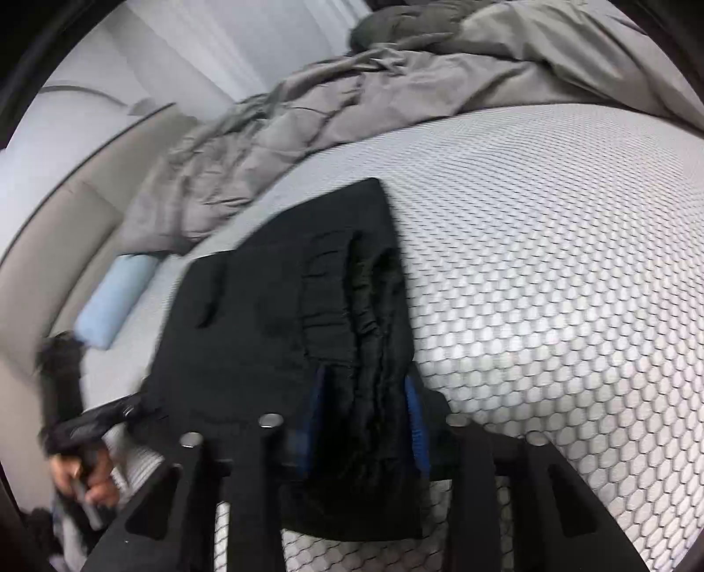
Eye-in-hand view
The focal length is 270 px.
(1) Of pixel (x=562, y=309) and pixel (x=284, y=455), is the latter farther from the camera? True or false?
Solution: False.
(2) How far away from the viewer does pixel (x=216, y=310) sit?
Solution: 20.4 cm.
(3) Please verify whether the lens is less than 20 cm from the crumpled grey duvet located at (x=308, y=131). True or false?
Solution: False.
